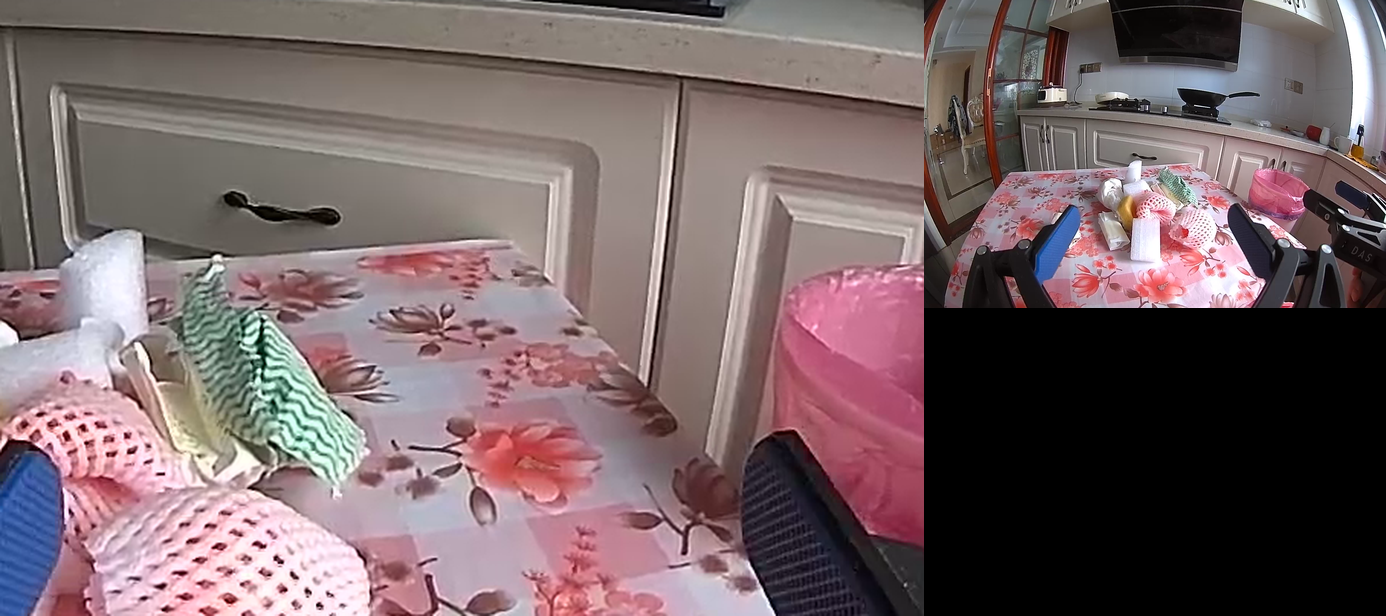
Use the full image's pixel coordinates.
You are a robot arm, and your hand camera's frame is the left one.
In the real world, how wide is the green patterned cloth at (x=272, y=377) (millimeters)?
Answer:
55 mm.
